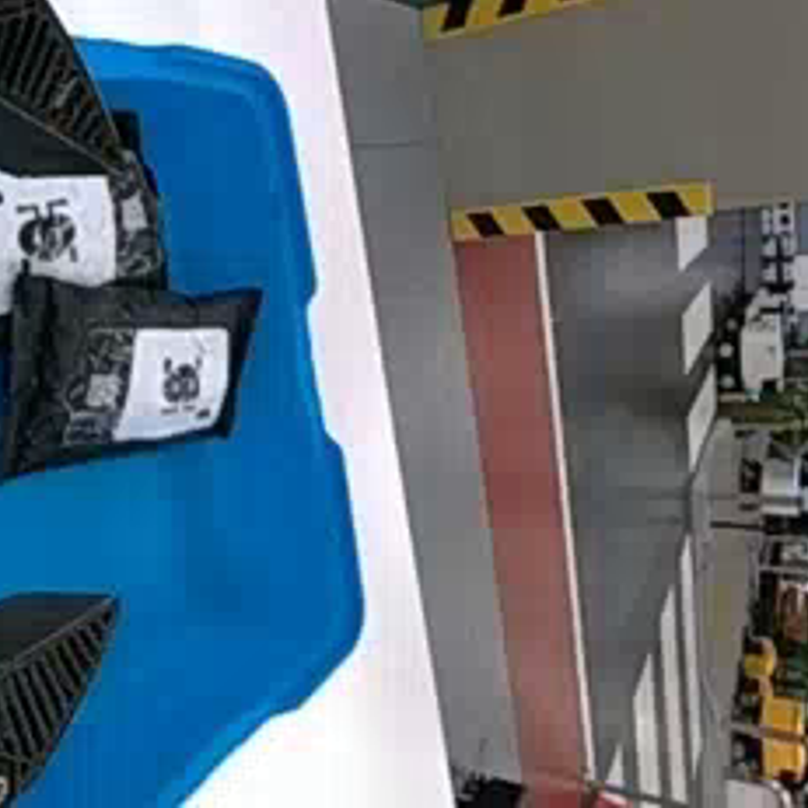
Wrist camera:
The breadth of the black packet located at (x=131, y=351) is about 3.1 inches.
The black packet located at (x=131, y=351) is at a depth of 13.5 inches.
